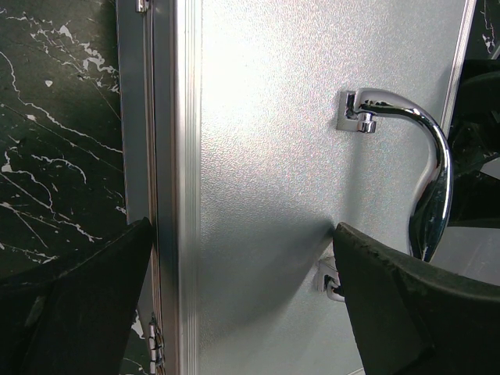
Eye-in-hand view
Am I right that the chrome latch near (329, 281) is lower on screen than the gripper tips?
yes
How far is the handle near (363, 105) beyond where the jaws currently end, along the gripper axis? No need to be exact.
3 cm
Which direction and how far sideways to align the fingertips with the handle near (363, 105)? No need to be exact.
right 5 cm
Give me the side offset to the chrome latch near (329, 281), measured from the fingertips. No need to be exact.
right 4 cm
